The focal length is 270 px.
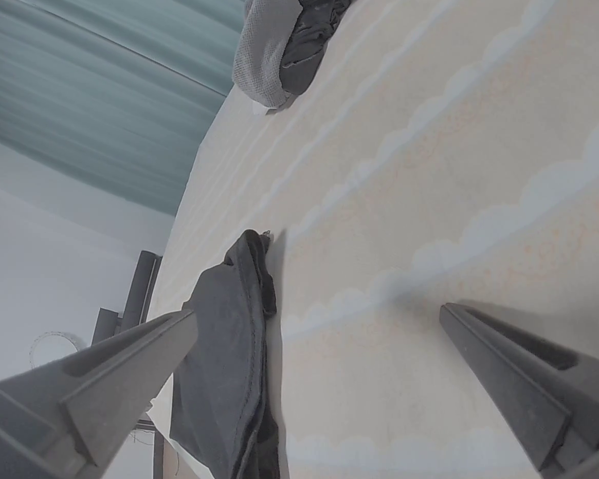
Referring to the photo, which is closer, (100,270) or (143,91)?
(143,91)

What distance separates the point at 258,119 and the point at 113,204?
265.9cm

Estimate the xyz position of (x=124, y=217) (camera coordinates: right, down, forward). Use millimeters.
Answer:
(-1760, -156, 2426)

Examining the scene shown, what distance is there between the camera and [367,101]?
0.593 feet

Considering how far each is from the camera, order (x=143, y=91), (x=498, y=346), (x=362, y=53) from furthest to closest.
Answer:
1. (x=143, y=91)
2. (x=362, y=53)
3. (x=498, y=346)

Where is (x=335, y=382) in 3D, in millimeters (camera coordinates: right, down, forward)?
(19, 78, 141)

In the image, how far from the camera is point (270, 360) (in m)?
0.202

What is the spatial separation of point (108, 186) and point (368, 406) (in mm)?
2952

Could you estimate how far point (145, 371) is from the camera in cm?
6.9

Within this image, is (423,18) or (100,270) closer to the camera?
(423,18)

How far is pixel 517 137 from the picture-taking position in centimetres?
8.3

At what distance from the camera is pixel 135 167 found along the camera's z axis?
208.2cm

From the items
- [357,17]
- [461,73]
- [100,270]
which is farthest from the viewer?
[100,270]

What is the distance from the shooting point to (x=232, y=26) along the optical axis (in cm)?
115.5

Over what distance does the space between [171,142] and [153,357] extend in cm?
216.4

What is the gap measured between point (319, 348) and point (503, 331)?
0.106 m

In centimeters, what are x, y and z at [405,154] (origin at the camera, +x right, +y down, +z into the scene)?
(6.0, -4.6, 13.7)

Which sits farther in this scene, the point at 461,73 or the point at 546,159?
the point at 461,73

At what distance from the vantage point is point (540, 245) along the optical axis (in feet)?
0.238

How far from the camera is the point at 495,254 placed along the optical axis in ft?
0.286

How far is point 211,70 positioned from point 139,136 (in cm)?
86.1

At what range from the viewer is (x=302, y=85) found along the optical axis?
0.970 feet

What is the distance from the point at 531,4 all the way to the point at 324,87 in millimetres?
212
